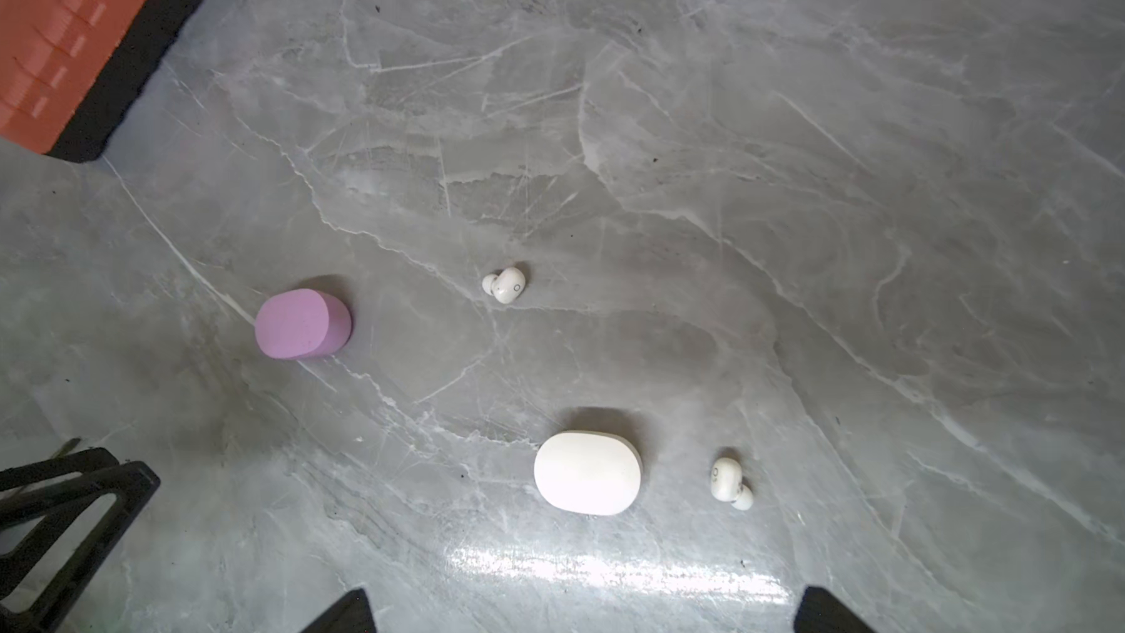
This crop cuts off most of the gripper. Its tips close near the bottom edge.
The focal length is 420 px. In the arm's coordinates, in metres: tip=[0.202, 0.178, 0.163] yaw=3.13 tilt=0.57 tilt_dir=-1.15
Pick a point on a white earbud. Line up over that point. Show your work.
White earbud: pixel (503, 285)
Going straight down, the gripper lands at: (645, 479)
Offset right in the image ≈ -0.081 m
Offset up in the image ≈ 0.107 m
Image right, in the arm's axes = (cos(yaw), sin(yaw)) = (cos(3.13), sin(3.13)) = (-1.000, 0.012)
Image up, in the arm's axes = (-sin(yaw), cos(yaw)) = (-0.012, -1.000)
Move = offset right × image right + offset up × image up = -0.081 × (-1.000, 0.012) + 0.107 × (-0.012, -1.000) = (0.080, -0.108) m
New position = tip + move = (0.202, 0.178) + (0.080, -0.108) = (0.282, 0.070) m
Distance to move = √(0.080² + (-0.108)²) = 0.134 m
Lined up before the move (within 0.02 m)? 0.134 ≥ 0.02, so no
